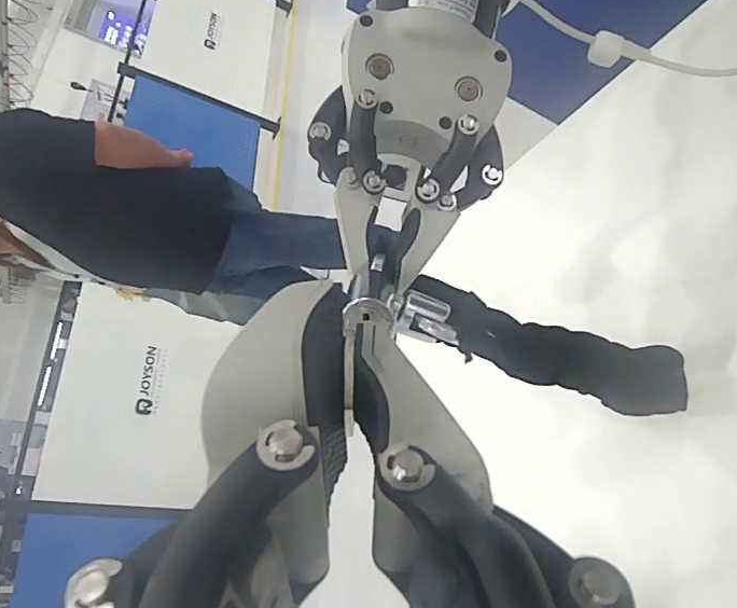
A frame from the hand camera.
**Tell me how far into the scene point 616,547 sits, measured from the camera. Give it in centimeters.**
The depth is 36.1 cm.

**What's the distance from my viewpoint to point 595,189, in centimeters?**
About 46.6 cm from the camera.

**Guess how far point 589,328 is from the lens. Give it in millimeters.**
The camera is 434 mm from point 589,328.

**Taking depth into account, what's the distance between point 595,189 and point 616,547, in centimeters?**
It comes to 29.7 cm.

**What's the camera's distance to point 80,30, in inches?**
247.2 in.

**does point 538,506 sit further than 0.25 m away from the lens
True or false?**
true

